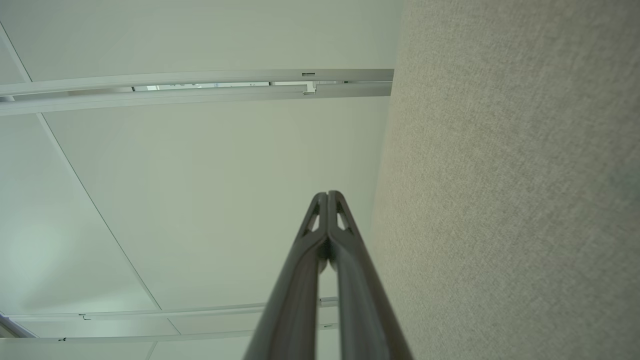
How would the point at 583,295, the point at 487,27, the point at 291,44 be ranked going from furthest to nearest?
1. the point at 291,44
2. the point at 487,27
3. the point at 583,295

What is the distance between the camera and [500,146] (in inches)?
6.03

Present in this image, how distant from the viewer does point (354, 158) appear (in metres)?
0.712

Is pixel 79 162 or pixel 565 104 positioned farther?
pixel 79 162

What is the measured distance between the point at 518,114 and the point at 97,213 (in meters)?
1.056

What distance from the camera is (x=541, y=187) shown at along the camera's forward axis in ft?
0.416

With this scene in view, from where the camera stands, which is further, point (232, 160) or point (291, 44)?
point (232, 160)

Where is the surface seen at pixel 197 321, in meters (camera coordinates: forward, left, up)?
(1.038, 0.520, -0.606)

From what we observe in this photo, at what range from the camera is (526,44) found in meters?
0.130

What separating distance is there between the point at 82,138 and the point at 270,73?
56.5 centimetres

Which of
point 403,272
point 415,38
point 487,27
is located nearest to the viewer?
point 487,27

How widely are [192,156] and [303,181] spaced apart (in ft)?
1.061

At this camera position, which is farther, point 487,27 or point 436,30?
point 436,30

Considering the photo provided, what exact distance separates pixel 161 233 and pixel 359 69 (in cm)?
80.5

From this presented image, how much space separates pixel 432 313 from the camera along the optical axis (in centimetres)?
25.1

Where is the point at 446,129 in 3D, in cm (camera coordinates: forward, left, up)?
(21.0, -10.9, 4.3)

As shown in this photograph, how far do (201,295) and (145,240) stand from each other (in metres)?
0.321

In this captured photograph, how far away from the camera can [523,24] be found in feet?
0.433

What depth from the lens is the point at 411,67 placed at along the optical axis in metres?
0.283

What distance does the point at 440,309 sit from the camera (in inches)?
9.25

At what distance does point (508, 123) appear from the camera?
0.146 metres

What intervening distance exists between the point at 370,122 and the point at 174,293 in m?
0.987

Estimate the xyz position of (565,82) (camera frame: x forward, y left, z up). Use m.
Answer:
(0.112, -0.117, 0.046)
